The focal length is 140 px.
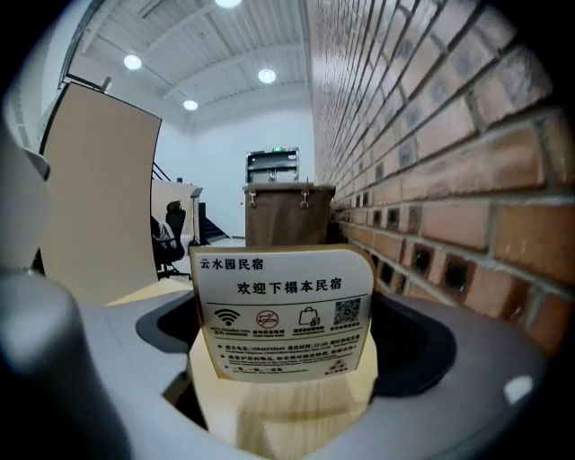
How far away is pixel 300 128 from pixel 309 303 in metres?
5.075

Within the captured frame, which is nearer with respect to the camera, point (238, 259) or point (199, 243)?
point (238, 259)

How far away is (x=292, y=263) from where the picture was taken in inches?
3.26

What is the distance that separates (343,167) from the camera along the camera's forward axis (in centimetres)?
66.3

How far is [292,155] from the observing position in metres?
4.105

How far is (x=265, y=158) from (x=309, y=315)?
15.884 feet

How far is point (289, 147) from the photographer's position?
403.2 cm

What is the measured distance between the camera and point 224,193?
4.514 m

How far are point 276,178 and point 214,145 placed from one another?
281.6cm

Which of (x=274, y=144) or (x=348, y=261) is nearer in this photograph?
(x=348, y=261)

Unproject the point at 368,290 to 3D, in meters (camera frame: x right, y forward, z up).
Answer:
(0.060, 0.085, -0.046)

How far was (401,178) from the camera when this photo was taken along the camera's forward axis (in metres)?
0.214

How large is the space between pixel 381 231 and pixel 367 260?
28.1 cm

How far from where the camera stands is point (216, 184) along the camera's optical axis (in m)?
4.512

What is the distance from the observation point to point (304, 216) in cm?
53.8

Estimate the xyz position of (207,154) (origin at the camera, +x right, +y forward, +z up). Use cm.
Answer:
(-303.8, 441.1, 280.5)

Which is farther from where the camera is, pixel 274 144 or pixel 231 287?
pixel 274 144

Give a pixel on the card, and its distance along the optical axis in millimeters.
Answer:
(283, 306), 81 millimeters
